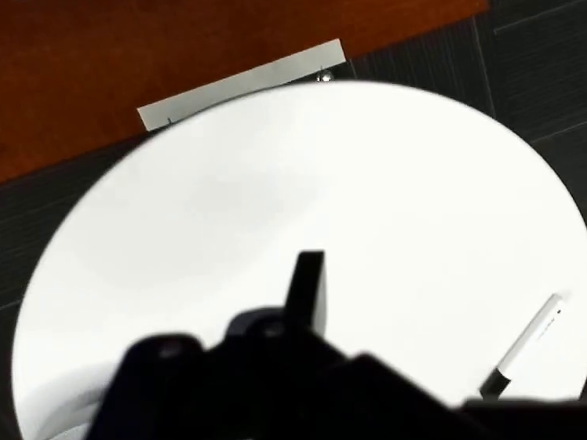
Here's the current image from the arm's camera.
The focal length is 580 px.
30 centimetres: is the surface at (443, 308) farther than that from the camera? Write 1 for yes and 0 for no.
1
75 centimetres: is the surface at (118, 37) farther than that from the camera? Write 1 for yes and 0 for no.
1
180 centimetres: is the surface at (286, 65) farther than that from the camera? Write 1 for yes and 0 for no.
0
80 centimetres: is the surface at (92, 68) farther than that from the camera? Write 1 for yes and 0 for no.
1
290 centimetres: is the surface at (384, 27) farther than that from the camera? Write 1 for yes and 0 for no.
0
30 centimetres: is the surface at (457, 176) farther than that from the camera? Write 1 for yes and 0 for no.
1
